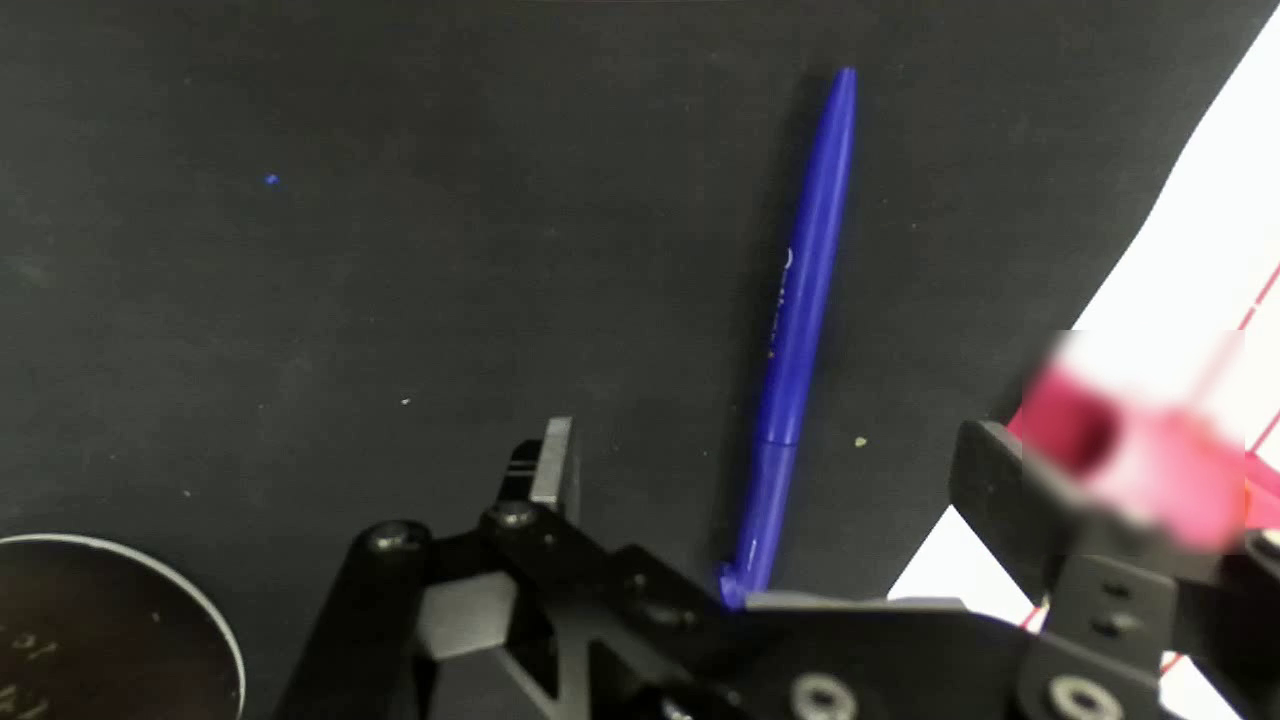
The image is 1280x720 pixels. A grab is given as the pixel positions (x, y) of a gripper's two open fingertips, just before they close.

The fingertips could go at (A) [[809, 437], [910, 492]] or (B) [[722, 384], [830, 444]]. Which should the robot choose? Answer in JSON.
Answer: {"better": "B", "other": "misses"}

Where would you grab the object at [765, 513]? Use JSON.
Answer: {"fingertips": [[722, 342], [849, 359]]}

